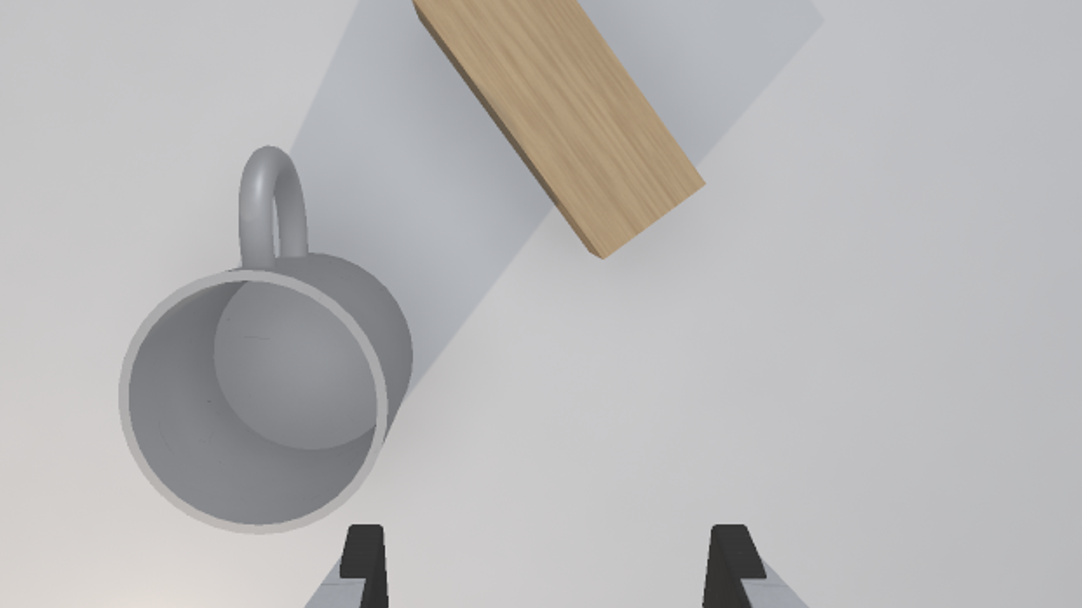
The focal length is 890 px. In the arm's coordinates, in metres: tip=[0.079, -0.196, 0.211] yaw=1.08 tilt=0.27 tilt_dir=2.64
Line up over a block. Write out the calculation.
Block: at (554, 87)
Going straight down, the gripper lands at: (518, 384)
Gap right in the picture ≈ 0.011 m
Gap up in the picture ≈ 0.105 m
Picture right, in the arm's axes = (cos(yaw), sin(yaw)) = (cos(1.08), sin(1.08)) = (0.471, 0.882)
Picture up, in the arm's axes = (-sin(yaw), cos(yaw)) = (-0.882, 0.471)
Move = gap right * picture right + gap up * picture up = 0.011 * (0.471, 0.882) + 0.105 * (-0.882, 0.471) = (-0.087, 0.059) m
Goal = tip + move = (0.079, -0.196) + (-0.087, 0.059) = (-0.008, -0.137) m
Length of the move = sqrt((-0.087)^2 + 0.059^2) = 0.105 m
Lined up before moving (within 0.02 m)? 0.105 >= 0.02, so no
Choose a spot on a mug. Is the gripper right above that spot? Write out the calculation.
Mug: at (265, 373)
Going straight down, the gripper lands at: (518, 384)
Gap right in the picture ≈ -0.096 m
Gap up in the picture ≈ 0.005 m
Picture right, in the arm's axes = (cos(yaw), sin(yaw)) = (cos(1.08), sin(1.08)) = (0.471, 0.882)
Picture up, in the arm's axes = (-sin(yaw), cos(yaw)) = (-0.882, 0.471)
Move = gap right * picture right + gap up * picture up = -0.096 * (0.471, 0.882) + 0.005 * (-0.882, 0.471) = (-0.050, -0.082) m
Goal = tip + move = (0.079, -0.196) + (-0.050, -0.082) = (0.029, -0.278) m
Length of the move = sqrt((-0.050)^2 + (-0.082)^2) = 0.096 m
Lined up (within 0.02 m)? 0.096 >= 0.02, so no
